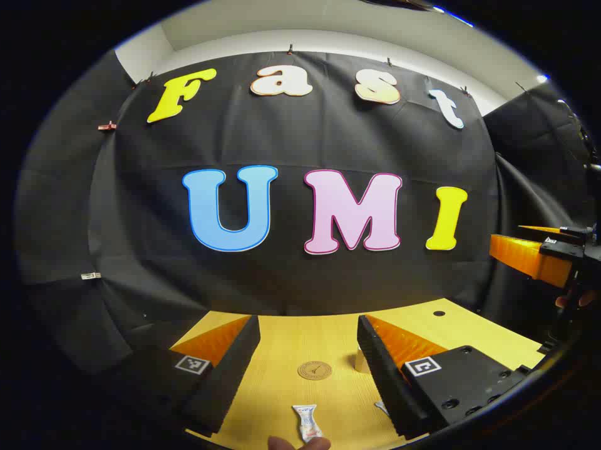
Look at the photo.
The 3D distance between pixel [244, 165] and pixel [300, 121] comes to 260 millimeters.
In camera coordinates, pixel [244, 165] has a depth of 611 millimeters.
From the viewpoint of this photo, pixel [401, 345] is 86 millimeters away.
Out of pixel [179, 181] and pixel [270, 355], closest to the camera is pixel [270, 355].
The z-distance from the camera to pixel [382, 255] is 690 millimeters.
